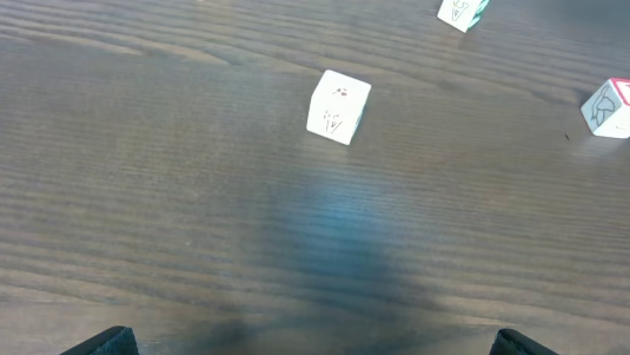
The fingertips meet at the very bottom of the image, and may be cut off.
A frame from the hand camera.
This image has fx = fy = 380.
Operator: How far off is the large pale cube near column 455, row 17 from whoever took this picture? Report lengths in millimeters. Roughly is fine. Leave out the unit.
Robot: 335
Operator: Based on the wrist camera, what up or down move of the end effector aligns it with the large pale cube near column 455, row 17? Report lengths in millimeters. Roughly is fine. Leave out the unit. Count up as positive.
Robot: 80
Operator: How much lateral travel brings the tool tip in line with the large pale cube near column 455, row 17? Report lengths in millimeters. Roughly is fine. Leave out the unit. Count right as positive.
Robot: 127
